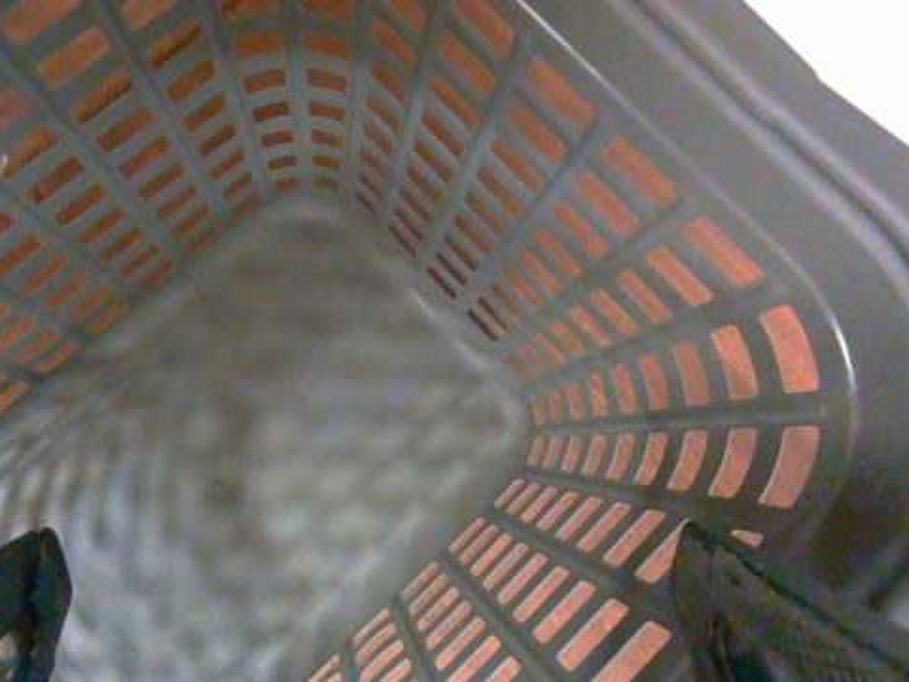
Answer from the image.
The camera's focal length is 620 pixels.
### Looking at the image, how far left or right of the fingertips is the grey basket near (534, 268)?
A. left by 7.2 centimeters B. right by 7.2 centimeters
B. right by 7.2 centimeters

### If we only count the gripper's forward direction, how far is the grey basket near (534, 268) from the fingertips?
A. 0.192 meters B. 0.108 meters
A. 0.192 meters

